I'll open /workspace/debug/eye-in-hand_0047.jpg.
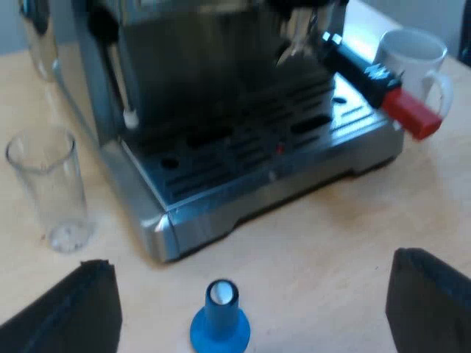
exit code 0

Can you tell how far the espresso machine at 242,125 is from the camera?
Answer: 49.0cm.
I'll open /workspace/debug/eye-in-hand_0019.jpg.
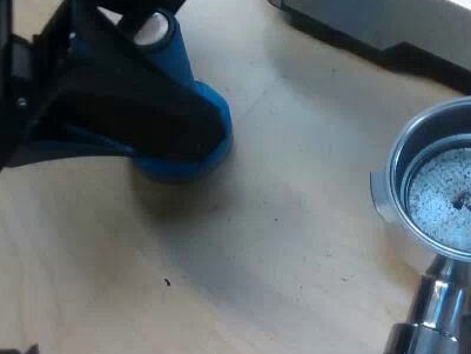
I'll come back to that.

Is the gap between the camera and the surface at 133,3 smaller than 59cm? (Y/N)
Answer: Y.
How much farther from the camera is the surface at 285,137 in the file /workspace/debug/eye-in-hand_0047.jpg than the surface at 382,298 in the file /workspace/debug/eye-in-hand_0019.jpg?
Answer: 20.0cm.
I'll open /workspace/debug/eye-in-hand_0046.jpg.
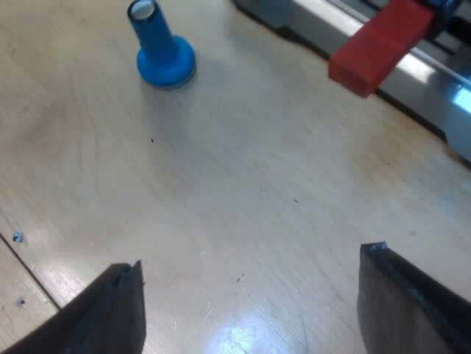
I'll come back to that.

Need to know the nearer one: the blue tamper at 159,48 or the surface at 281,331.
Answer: The surface at 281,331.
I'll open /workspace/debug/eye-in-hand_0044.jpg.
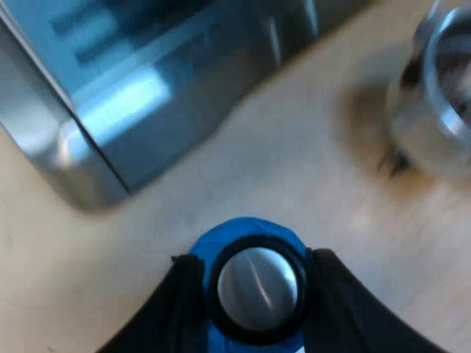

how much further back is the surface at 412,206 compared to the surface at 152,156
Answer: 3.1cm.
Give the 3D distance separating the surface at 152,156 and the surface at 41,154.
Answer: 4.5cm.
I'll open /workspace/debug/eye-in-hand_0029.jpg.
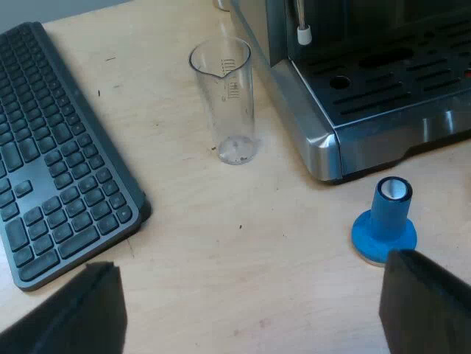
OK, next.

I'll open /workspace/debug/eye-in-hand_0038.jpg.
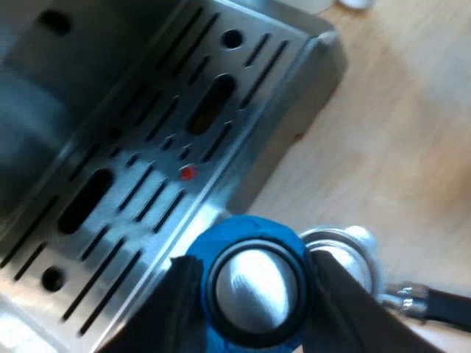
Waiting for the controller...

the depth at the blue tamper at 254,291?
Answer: 9.8cm.
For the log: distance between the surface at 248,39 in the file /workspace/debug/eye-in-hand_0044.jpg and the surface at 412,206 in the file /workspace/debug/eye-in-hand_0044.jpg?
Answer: 11.5cm.
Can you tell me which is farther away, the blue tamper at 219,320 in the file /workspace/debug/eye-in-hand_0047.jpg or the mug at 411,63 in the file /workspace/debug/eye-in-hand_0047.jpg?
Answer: The mug.
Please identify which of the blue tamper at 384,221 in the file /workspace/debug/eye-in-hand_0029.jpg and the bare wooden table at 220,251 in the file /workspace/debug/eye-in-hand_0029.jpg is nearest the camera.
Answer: The blue tamper.
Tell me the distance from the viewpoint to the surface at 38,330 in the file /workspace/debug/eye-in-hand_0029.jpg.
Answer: 8.2cm.
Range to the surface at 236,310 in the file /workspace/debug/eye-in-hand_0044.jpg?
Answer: 9.6cm.
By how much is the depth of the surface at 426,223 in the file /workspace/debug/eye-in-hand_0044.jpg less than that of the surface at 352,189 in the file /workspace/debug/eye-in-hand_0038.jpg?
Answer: 11.9cm.
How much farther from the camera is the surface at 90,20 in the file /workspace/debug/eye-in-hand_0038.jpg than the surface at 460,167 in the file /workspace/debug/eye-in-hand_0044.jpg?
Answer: 12.3cm.
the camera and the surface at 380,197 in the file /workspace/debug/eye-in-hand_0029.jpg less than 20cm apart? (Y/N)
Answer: N.
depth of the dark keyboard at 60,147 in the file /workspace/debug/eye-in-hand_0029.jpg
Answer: 47.3cm.
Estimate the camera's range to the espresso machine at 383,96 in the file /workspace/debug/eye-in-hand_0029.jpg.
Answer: 40.2cm.
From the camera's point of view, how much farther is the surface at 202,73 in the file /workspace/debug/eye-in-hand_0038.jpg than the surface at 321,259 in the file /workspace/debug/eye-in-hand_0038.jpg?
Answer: 22.8cm.
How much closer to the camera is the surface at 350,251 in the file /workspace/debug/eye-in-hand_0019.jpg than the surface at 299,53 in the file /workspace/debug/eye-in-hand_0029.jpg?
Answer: 15.7cm.
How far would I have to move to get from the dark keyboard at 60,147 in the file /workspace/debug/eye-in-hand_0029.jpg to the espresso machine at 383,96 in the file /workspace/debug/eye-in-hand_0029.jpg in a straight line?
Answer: 32.8cm.
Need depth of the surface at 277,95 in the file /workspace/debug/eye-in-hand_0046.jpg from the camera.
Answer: 37.6cm.
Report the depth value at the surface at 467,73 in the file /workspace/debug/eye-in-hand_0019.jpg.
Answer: 30.6cm.
